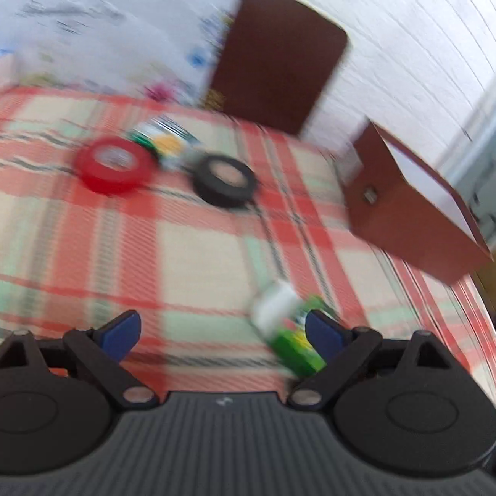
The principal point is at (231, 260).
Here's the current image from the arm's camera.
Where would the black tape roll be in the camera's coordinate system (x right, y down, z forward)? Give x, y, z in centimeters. (0.2, -6.7, 29.0)
